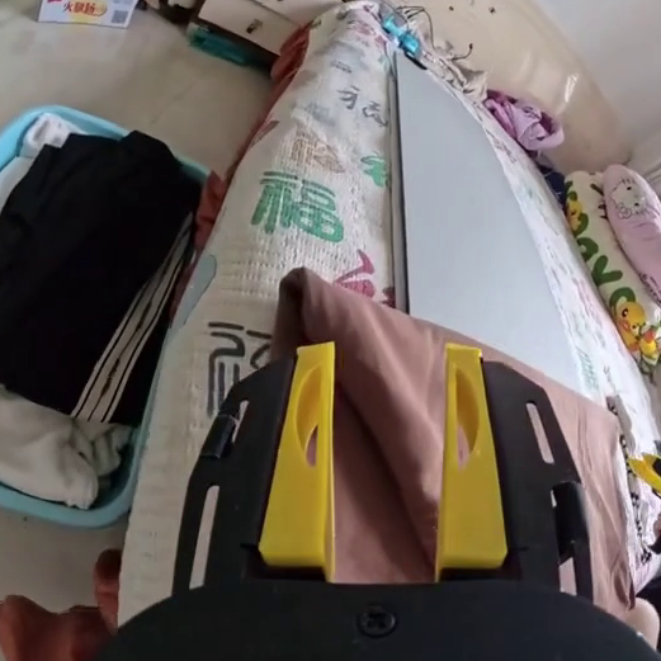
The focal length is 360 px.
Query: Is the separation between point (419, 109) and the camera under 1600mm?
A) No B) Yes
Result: B)
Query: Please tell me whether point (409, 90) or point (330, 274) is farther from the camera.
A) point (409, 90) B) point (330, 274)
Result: A)
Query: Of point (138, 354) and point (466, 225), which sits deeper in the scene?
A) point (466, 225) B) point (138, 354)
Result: A)
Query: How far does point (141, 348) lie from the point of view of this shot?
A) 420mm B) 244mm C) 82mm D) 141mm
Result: A)
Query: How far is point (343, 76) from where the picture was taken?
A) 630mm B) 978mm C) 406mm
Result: A)
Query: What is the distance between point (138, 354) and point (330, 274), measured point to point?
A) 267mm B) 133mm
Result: A)
